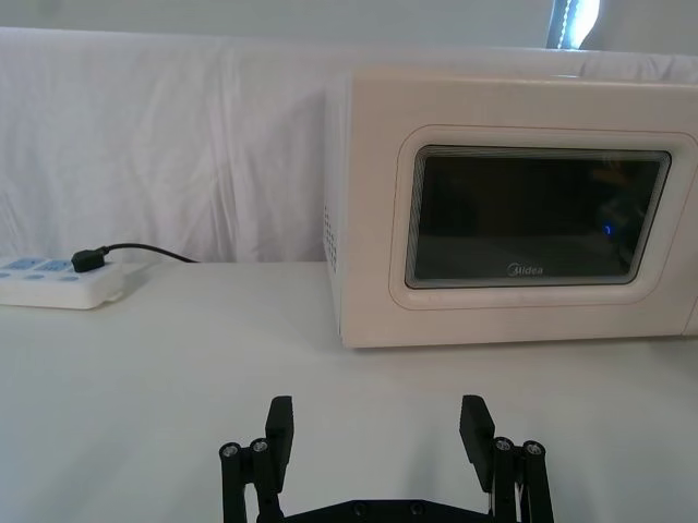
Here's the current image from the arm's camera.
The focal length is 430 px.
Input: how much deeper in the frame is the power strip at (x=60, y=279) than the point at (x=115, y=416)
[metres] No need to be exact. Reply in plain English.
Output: Close to 0.15 m.
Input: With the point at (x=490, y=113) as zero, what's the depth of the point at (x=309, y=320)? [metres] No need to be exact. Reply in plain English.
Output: Roughly 0.14 m farther from the camera.
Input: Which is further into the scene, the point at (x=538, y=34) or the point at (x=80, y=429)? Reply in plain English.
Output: the point at (x=538, y=34)
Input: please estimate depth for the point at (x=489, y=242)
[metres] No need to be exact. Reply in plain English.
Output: Close to 0.38 m.
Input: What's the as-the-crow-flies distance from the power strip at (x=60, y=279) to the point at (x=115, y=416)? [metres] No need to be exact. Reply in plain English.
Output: Looks like 0.23 m.
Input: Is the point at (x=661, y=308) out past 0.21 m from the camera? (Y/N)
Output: Y
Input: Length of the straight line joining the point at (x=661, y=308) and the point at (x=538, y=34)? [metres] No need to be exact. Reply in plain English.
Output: Approximately 0.67 m.
